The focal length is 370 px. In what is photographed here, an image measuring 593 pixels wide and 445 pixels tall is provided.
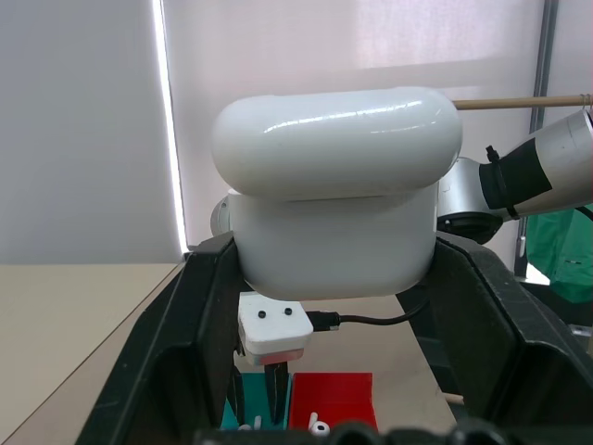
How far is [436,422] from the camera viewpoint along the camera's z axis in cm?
30.1

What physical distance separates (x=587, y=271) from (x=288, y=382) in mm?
811

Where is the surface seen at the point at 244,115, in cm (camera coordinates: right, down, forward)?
(-1.0, -2.1, 7.1)

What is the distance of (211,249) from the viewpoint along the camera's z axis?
0.086 m

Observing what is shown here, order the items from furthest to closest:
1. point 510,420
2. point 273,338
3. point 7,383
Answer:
point 7,383 → point 273,338 → point 510,420

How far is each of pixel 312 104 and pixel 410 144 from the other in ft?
0.067

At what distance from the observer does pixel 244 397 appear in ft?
0.994

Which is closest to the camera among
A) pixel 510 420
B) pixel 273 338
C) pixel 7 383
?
pixel 510 420

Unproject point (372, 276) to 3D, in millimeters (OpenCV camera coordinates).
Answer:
(18, 13, 89)

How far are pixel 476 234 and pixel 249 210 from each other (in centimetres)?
28.5

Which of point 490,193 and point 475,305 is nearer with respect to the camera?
point 475,305

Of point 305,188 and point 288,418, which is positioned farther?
point 288,418

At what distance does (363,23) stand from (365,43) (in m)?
0.049

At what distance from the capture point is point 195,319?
6.3 centimetres

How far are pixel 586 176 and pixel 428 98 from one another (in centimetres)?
26.7

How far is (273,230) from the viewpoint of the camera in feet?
0.281

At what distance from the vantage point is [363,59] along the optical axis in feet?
3.213

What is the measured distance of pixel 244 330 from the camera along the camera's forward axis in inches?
9.64

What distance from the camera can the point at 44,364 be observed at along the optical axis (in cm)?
40.2

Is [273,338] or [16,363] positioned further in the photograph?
[16,363]

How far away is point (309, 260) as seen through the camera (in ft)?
0.289

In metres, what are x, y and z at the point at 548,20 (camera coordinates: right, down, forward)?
(0.616, -0.502, 0.878)
